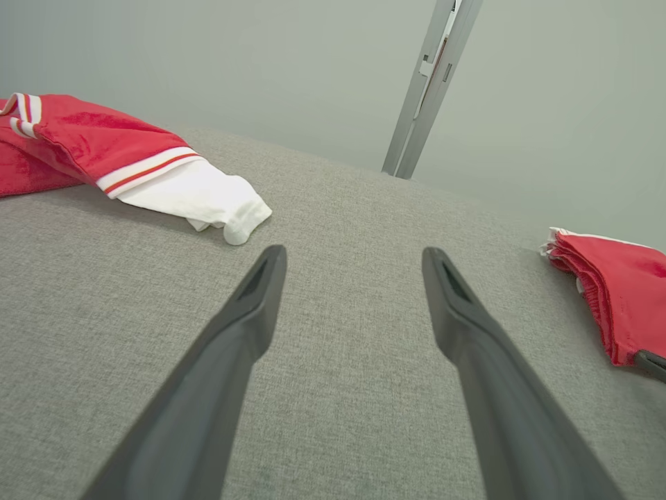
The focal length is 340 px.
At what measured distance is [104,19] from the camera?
0.655m

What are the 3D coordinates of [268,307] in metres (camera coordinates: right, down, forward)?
(-0.016, 0.015, 0.087)

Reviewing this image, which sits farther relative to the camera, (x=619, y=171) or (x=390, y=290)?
(x=619, y=171)

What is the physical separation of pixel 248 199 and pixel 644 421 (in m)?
0.333

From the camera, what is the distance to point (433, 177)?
2.648 feet

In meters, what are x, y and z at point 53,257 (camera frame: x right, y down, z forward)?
(-0.188, 0.005, 0.228)

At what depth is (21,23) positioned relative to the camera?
0.665 m

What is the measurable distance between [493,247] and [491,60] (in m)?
0.503

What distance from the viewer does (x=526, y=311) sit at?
0.926 feet

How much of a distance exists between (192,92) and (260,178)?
507mm

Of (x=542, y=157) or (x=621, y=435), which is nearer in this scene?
(x=621, y=435)

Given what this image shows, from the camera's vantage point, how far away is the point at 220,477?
0.066 metres

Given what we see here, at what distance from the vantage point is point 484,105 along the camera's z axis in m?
0.701

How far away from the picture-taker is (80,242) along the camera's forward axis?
0.792ft

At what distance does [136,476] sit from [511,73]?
828 millimetres

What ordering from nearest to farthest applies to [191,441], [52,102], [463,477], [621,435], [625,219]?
[191,441], [463,477], [621,435], [52,102], [625,219]

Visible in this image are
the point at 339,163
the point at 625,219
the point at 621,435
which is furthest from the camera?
the point at 625,219

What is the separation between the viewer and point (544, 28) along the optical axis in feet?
2.002

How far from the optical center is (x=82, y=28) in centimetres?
66.5

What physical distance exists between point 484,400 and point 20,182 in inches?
13.87

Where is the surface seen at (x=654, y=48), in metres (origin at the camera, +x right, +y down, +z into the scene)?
(0.643, -0.403, 0.609)

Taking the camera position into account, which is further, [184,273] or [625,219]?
[625,219]

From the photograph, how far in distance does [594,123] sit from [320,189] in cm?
70.8
